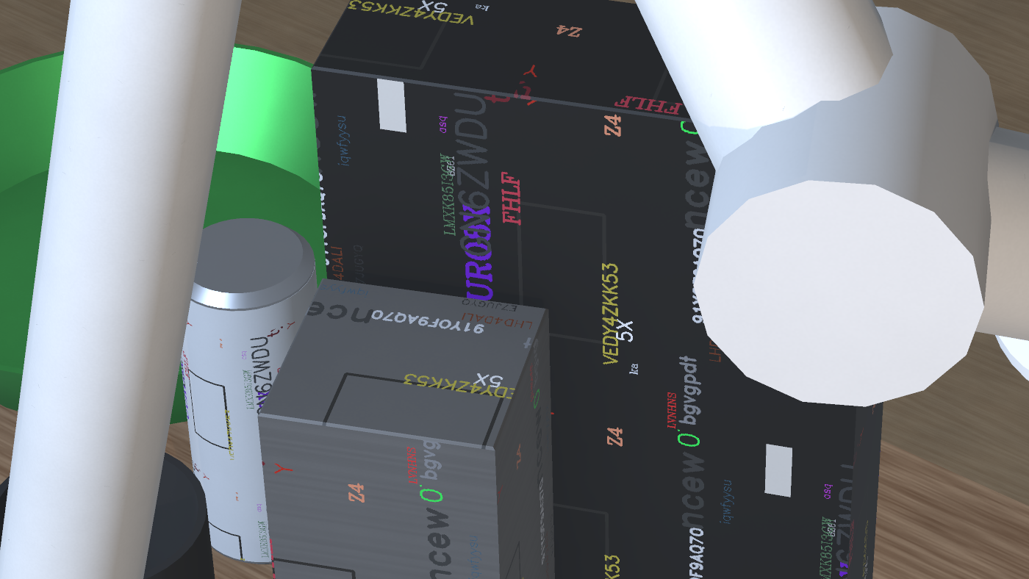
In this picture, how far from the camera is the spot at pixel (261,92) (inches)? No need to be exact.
57
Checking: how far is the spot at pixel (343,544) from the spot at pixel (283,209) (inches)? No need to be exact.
16
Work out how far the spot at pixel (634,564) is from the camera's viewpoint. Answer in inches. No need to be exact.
44
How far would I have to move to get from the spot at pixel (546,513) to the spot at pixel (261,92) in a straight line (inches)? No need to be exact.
16
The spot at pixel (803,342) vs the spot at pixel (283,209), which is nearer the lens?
spot at pixel (803,342)
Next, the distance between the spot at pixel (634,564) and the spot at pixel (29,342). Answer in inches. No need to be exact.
11
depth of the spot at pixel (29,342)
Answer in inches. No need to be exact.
37
